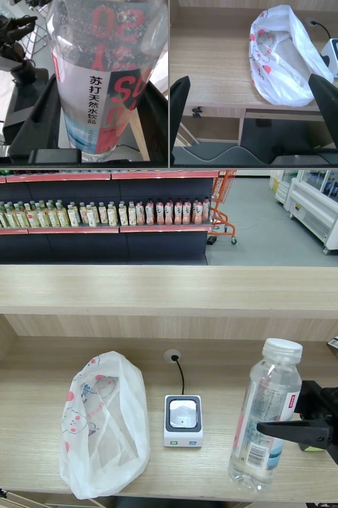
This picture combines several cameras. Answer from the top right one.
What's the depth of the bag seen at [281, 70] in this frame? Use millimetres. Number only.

382

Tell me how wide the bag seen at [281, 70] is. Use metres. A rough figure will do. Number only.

0.21

